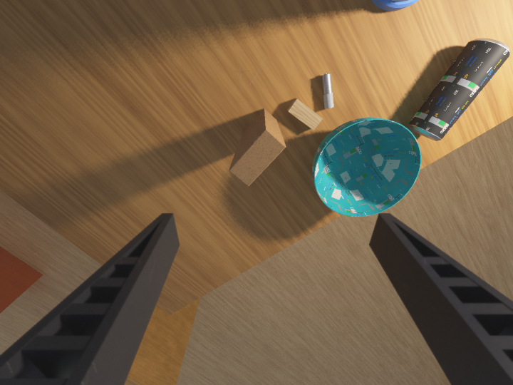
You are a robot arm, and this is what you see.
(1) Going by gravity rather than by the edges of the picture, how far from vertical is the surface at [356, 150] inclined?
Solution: About 90°.
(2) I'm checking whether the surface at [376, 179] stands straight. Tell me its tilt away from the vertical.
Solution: About 36°.
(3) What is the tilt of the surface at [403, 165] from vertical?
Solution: About 16°.
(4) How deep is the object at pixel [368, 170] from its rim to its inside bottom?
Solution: About 8cm.
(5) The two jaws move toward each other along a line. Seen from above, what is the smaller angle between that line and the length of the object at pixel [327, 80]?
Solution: About 76°.
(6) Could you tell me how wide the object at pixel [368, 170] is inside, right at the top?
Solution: About 15cm.
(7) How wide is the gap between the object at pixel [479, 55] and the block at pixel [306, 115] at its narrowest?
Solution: About 14cm.
